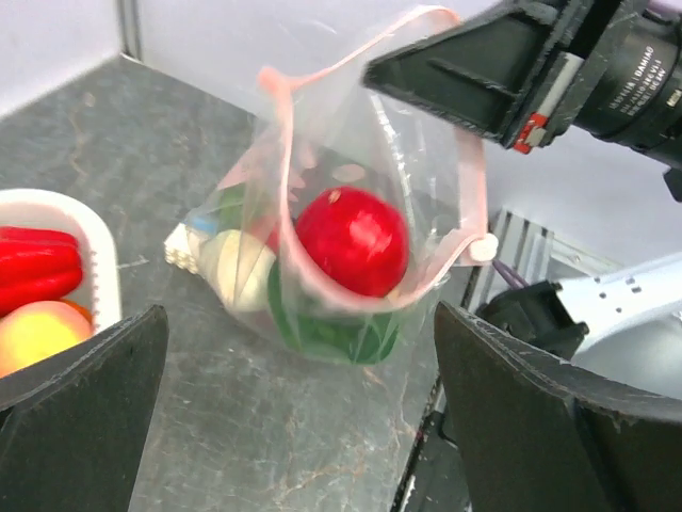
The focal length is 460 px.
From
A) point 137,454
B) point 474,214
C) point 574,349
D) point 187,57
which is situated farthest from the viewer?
point 187,57

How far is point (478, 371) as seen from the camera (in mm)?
114

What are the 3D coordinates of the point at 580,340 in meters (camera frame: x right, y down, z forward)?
(0.216, 0.077, 0.433)

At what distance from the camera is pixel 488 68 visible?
24.3 centimetres

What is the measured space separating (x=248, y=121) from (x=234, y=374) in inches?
17.67

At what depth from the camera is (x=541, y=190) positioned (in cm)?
71.7

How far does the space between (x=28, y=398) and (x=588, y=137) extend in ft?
2.320

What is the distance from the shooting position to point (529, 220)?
2.490 ft

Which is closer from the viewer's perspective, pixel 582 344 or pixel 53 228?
pixel 53 228

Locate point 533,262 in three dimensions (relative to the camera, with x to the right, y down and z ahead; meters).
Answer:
(0.281, 0.010, 0.699)

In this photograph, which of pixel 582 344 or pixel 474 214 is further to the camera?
pixel 582 344

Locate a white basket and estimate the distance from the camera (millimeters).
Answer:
(100, 241), 372 millimeters

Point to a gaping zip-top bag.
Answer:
[326, 160]

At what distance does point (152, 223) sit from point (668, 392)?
0.688 meters

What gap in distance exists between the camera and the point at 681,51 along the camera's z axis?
23.1cm

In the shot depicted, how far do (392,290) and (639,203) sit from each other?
0.568 meters

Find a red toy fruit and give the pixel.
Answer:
[352,241]

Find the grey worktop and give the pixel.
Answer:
(38, 138)

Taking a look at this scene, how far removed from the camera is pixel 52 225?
15.54 inches

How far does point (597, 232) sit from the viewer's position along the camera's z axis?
728 millimetres

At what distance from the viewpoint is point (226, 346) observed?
501 millimetres
